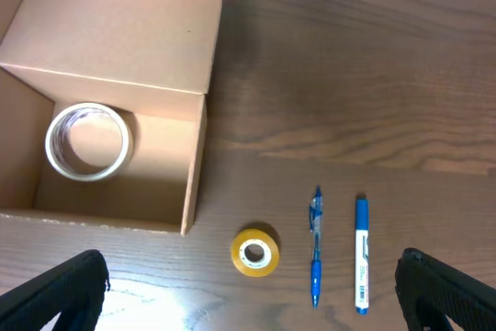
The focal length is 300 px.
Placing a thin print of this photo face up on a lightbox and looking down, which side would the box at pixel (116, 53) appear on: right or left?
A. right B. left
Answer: B
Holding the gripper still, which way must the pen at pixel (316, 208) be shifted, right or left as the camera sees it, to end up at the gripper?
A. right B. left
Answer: B
